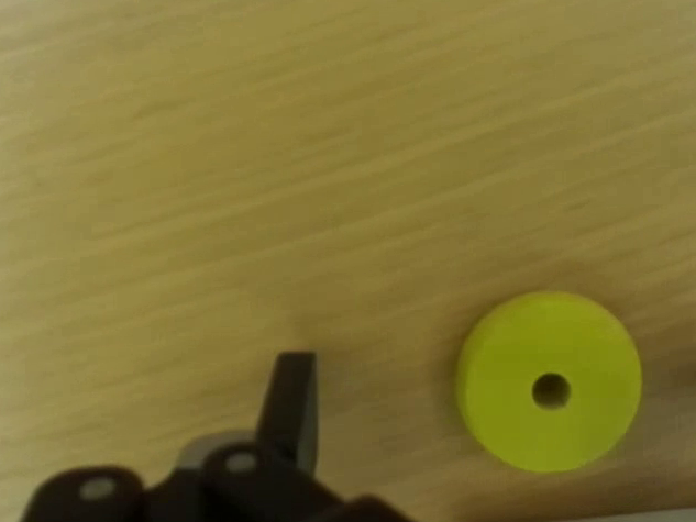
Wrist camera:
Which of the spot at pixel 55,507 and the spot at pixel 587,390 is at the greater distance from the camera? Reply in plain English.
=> The spot at pixel 587,390 is further.
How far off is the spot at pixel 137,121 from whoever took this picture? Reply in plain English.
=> 0.155 metres, roughly.
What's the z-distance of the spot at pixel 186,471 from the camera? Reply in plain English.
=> It's about 0.121 metres away.
